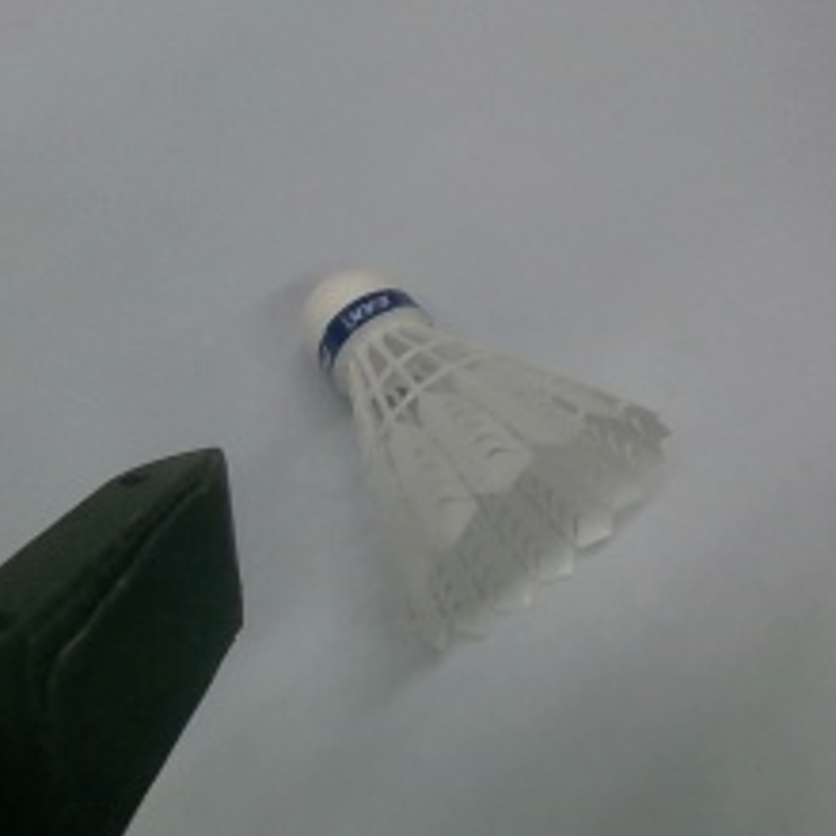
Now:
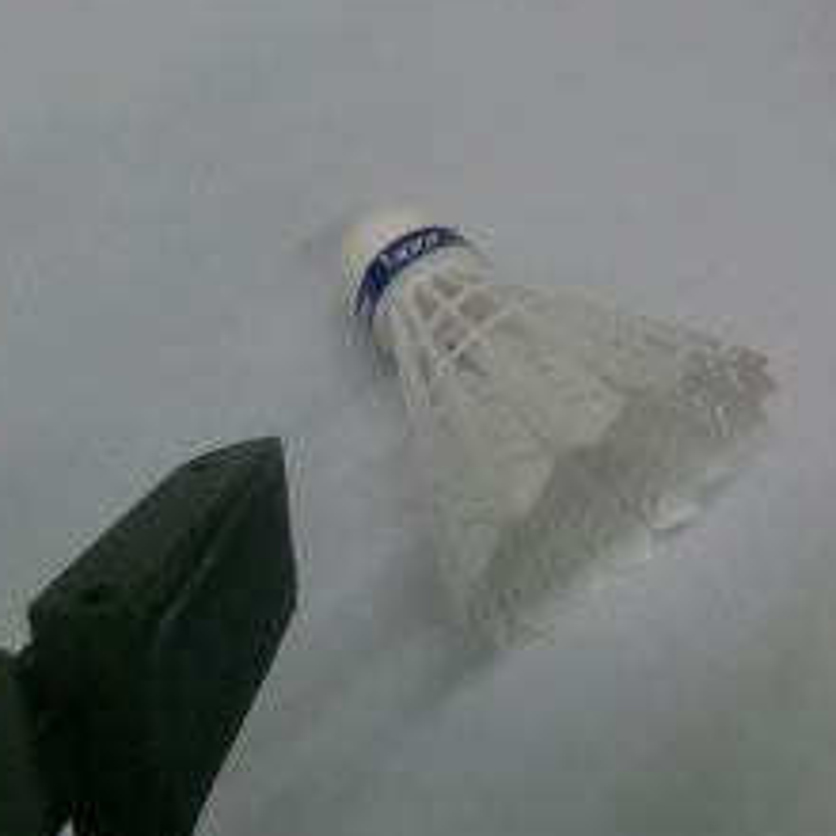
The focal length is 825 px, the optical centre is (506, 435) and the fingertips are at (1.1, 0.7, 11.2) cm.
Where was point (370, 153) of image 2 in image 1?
[331, 216]
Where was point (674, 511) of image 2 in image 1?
[591, 531]
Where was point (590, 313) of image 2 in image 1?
[513, 375]
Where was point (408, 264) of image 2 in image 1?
[362, 324]
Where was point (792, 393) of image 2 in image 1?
[683, 437]
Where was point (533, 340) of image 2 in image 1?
[463, 398]
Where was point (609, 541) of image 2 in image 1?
[537, 557]
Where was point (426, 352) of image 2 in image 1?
[377, 401]
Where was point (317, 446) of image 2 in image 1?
[280, 473]
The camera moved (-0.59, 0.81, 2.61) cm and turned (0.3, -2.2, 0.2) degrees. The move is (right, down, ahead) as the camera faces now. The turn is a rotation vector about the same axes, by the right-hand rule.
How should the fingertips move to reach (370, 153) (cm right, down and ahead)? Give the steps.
Match in image 1: (331, 216)
Lens distortion: small
Corrected for the turn = (331, 216) rotated by (-0.3, 2.2, -0.2) degrees = (363, 223)
Parallax in y = 223 − 153 = 70 px
Pixels from centre = 223 − 435 = -212 px
Depth = (focal length × move down − pixels from centre × move ahead) / parallax = (825 × 0.81 − (-212) × 2.61) / 70 = (668.25 − (-553.32)) / 70 = 1221.57 / 70 = 17.5 cm
Right of the camera = (x − centre x) × depth / focal length = (370 − 506) × 17.5 / 825 = -2.9 cm
Down from the camera = (y − centre y) × depth / focal length = (153 − 435) × 17.5 / 825 = -6.0 cm
Offset = (right, down, depth) − fingertips = (-2.9, -6.0, 17.5) − (1.1, 0.7, 11.2) = (-4.0, -6.7, 6.3) cm
Is that point where the fingertips would close? no
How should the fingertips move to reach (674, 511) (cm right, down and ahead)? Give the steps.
Match in image 1: (591, 531)
Lens distortion: small
Corrected for the turn = (591, 531) rotated by (-0.3, 2.2, -0.2) degrees = (624, 535)
Parallax in x = 624 − 674 = -50 px
Pixels from centre = 624 − 506 = 118 px
Depth = (focal length × move right − pixels from centre × move ahead) / parallax = (825 × (-0.59) − 118 × 2.61) / (-50) = (-486.75 − 307.98) / (-50) = -794.73 / (-50) = 15.9 cm
Right of the camera = (x − centre x) × depth / focal length = (674 − 506) × 15.9 / 825 = 3.2 cm
Down from the camera = (y − centre y) × depth / focal length = (511 − 435) × 15.9 / 825 = 1.5 cm
Offset = (right, down, depth) − fingertips = (3.2, 1.5, 15.9) − (1.1, 0.7, 11.2) = (2.1, 0.8, 4.7) cm
Is that point where the fingertips would close? no
